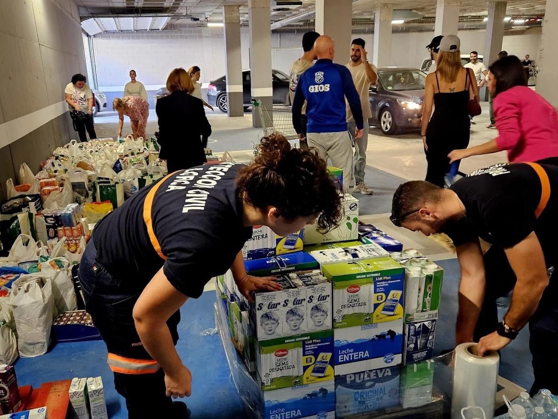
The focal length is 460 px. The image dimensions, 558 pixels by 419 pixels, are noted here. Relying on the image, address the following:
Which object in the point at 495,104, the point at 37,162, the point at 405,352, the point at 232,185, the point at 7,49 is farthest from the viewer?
the point at 37,162

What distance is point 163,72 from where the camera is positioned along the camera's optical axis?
2041 centimetres

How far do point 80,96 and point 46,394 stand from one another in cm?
718

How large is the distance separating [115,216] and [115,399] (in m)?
1.24

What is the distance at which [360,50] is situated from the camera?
530 centimetres

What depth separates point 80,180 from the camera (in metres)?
5.03

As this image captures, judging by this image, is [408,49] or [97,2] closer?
[97,2]

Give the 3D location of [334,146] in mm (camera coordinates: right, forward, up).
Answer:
(506, 4282, 569)

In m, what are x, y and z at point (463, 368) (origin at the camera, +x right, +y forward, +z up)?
(0.74, 1.89, -0.64)

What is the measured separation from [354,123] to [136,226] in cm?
432

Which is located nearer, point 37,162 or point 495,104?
point 495,104

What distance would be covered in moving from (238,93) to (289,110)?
6045 mm

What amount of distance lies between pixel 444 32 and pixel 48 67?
974cm

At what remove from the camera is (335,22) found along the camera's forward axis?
22.2 ft

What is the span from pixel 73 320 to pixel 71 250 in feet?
3.45

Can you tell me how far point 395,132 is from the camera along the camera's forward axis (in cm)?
998

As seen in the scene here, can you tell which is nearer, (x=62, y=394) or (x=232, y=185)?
(x=232, y=185)

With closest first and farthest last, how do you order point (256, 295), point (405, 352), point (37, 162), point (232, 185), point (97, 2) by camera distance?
point (232, 185) → point (256, 295) → point (405, 352) → point (37, 162) → point (97, 2)

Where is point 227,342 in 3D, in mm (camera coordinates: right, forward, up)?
(-272, 2421, -698)

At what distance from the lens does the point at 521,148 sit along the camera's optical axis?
271 cm

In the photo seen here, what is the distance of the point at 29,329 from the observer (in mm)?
2638

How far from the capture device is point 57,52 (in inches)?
348

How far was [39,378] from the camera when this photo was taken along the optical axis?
2.46m
